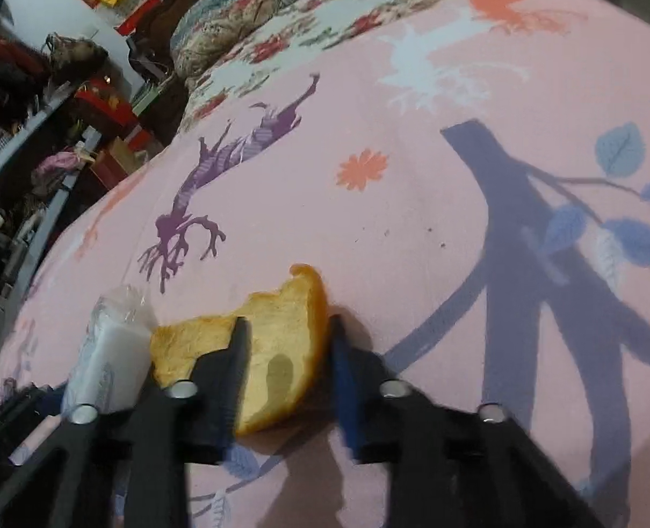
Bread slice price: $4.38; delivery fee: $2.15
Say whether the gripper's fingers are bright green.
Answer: No, the gripper's fingers are black.
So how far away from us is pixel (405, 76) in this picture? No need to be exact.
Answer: 217 millimeters
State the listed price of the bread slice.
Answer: The bread slice is listed at $4.38.
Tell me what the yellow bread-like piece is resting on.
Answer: The yellow bread-like piece is resting on a pink printed sheet.
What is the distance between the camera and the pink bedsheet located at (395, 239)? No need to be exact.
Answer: 144 millimeters
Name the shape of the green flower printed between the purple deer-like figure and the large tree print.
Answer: The flower is orange, with a daisy-like shape.
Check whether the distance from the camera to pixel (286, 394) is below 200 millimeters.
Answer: yes
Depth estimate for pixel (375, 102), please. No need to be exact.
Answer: 214 millimeters
